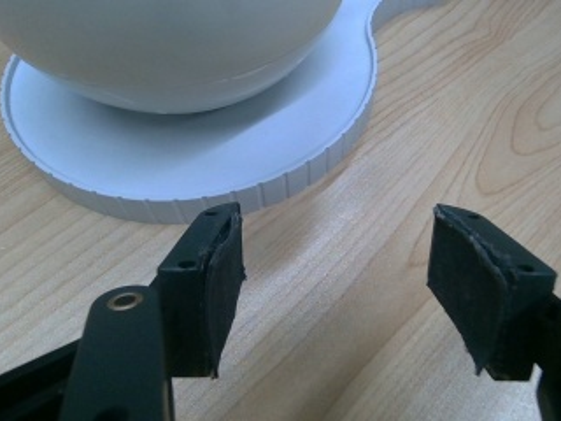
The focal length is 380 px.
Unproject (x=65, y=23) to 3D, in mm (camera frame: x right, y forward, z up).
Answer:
(-57, 104, 50)

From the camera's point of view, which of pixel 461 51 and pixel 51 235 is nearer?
pixel 51 235

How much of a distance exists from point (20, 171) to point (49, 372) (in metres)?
0.13

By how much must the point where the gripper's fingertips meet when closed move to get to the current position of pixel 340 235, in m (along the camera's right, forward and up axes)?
(0.007, 0.029, -0.002)

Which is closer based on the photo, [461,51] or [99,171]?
[99,171]

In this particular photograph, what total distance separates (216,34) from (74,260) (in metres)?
0.09

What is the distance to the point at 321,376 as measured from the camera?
0.384ft

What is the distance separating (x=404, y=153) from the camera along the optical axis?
0.531ft

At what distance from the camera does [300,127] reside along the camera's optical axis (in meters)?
0.16

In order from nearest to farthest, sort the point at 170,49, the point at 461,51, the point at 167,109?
the point at 170,49 < the point at 167,109 < the point at 461,51

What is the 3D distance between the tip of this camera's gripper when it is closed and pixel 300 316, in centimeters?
3.2

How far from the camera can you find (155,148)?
15.2 centimetres

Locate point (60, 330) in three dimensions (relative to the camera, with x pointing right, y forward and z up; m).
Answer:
(-0.072, 0.128, -0.040)

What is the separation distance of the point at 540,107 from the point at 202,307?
7.23 inches

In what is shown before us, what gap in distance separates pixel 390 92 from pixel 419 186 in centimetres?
5.7

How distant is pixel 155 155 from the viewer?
0.15 meters

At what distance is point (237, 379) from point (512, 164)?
13.9cm

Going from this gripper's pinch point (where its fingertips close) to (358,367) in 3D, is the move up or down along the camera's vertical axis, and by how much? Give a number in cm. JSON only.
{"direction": "down", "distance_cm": 4.2}

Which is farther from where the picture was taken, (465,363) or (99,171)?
(99,171)

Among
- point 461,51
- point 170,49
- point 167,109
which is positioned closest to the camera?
point 170,49

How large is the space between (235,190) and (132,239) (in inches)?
1.72

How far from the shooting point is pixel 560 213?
0.14 m

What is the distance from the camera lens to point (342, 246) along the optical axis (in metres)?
0.14

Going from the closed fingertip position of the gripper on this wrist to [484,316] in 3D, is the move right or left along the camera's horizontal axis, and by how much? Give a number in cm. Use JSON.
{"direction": "right", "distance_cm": 2.5}

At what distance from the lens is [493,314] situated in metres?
0.07

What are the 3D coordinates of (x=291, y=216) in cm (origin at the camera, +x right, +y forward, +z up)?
(0.5, 14.7, -0.2)

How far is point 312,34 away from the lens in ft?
0.43
